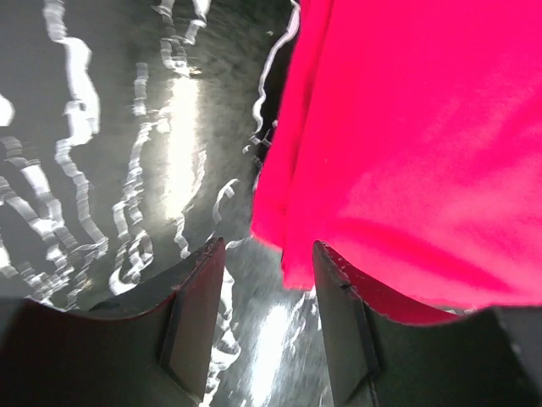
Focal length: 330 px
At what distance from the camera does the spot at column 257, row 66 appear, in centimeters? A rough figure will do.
16 centimeters or so.
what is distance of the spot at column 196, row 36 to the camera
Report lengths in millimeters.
157 millimeters from the camera.
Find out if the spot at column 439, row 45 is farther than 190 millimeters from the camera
No
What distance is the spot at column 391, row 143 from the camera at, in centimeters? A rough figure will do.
Approximately 16 centimeters.
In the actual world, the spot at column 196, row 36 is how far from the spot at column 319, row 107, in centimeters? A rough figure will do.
Close to 7 centimeters.
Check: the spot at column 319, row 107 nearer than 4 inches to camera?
No
